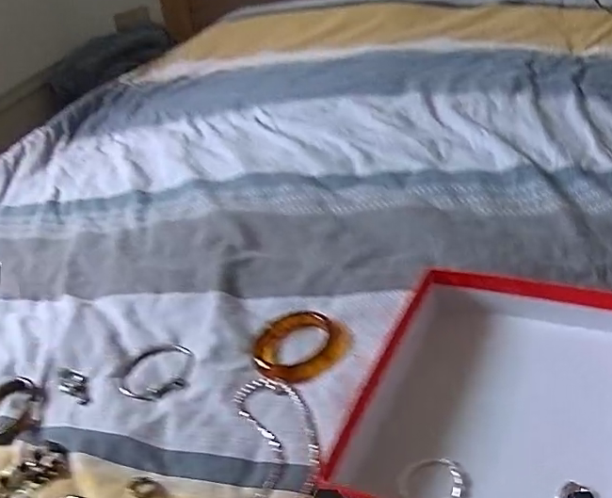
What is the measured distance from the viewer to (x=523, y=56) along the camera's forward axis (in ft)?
3.738

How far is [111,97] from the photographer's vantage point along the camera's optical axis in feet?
5.004

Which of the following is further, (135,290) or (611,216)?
(135,290)

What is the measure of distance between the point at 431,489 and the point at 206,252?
0.387 meters

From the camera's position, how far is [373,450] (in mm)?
369

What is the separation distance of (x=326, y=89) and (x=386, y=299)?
27.71 inches

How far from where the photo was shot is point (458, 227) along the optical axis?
0.577m

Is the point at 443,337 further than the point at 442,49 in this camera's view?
No

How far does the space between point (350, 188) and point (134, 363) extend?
1.096ft

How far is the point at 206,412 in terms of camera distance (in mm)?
440

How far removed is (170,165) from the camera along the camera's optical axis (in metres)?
0.928

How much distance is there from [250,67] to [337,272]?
1011 millimetres

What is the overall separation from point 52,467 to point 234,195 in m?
0.423

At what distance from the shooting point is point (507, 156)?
704mm

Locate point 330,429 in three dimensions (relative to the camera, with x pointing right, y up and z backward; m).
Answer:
(0.015, -0.127, -0.397)

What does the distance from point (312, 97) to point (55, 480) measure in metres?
0.840

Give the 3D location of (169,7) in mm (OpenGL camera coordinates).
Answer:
(-548, 905, -2010)

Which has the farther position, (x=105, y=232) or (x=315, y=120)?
(x=315, y=120)

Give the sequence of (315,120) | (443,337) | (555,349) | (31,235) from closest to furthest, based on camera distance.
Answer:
1. (555,349)
2. (443,337)
3. (31,235)
4. (315,120)

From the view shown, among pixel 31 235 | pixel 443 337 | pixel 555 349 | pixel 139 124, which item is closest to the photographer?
pixel 555 349

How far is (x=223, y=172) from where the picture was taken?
0.838 meters

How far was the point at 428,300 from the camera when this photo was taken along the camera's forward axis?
455mm

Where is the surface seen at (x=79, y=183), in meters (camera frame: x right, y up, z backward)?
(-0.413, 0.130, -0.995)
